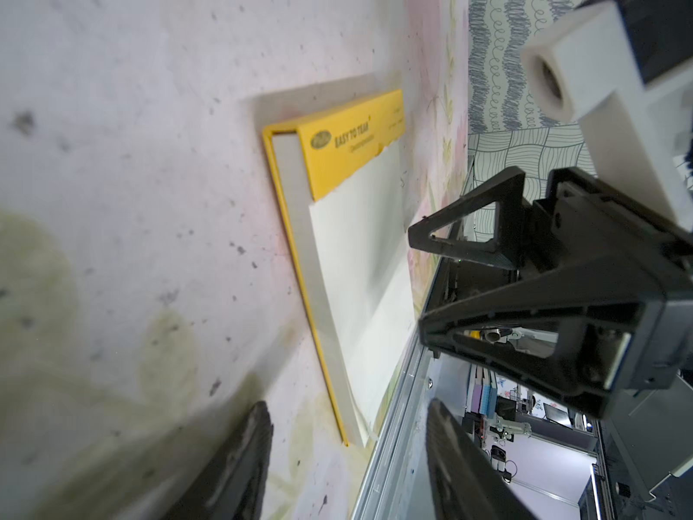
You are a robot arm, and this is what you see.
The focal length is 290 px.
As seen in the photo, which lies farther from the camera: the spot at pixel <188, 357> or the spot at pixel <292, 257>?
The spot at pixel <292, 257>
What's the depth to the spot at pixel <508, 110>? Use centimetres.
50.9 cm
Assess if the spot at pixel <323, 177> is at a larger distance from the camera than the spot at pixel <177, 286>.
Yes
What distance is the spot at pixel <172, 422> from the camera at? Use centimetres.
7.1 cm
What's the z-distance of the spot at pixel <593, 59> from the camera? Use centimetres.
9.9 cm
